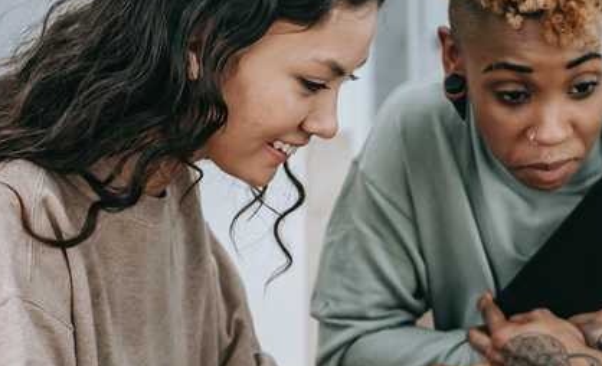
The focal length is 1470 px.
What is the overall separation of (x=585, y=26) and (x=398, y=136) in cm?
31

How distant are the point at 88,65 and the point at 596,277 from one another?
560 millimetres

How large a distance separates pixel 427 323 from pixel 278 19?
708mm

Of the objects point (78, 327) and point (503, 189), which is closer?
point (78, 327)

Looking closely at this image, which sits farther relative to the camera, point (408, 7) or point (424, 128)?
point (408, 7)

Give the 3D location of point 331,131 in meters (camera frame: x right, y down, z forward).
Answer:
(0.03, -0.04, 1.19)

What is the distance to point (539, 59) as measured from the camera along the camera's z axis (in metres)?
1.37

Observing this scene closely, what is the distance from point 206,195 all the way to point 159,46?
224cm

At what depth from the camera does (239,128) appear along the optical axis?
118 cm

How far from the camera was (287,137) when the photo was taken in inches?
46.8

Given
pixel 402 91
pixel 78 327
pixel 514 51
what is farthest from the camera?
pixel 402 91

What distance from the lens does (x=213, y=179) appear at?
134 inches

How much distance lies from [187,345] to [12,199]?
0.99ft

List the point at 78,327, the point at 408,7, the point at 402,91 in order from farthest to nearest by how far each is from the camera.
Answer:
the point at 408,7
the point at 402,91
the point at 78,327

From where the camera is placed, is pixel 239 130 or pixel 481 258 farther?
pixel 481 258

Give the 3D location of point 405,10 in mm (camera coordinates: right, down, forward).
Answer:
(397, -655, 5577)

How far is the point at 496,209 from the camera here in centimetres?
156

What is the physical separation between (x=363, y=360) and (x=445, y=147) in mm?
246

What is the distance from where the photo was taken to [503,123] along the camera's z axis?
1.43 m

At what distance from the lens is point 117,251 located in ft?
3.94

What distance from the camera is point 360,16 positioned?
47.7 inches

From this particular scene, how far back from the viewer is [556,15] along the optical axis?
4.45 feet

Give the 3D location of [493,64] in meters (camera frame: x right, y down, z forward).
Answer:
(0.18, -0.11, 1.40)
